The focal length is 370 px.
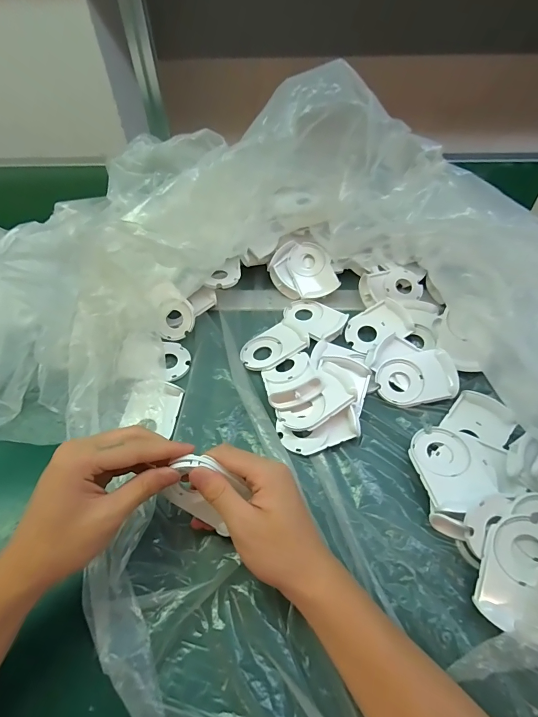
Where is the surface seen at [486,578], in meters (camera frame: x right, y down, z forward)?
(0.167, 0.169, 0.281)

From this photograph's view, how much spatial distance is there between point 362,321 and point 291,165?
21.5 cm

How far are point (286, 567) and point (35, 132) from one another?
76.79 inches

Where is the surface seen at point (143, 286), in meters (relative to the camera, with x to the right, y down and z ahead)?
(-0.153, -0.088, 0.448)

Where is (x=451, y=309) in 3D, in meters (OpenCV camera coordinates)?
(0.212, -0.057, 0.426)

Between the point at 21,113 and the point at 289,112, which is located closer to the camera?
the point at 289,112

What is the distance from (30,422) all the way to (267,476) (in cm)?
28.6

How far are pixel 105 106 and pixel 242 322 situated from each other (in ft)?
5.662

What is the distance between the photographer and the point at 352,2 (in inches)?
64.18

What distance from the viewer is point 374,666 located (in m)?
0.229

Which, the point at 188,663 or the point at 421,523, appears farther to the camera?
the point at 421,523

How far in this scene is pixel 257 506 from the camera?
268 mm

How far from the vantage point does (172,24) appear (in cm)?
142.9

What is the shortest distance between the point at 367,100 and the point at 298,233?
17.4cm

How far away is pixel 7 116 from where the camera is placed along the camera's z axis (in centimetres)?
145.4

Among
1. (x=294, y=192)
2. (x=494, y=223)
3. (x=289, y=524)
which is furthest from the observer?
(x=294, y=192)

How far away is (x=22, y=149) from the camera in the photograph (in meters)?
1.535

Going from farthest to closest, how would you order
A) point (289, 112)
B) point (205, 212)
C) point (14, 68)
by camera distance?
point (14, 68) > point (205, 212) > point (289, 112)

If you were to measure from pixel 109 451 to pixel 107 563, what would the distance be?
0.110m

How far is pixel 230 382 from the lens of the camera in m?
0.423

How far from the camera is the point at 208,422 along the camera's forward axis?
38.5 cm

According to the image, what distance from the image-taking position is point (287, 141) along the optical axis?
401mm
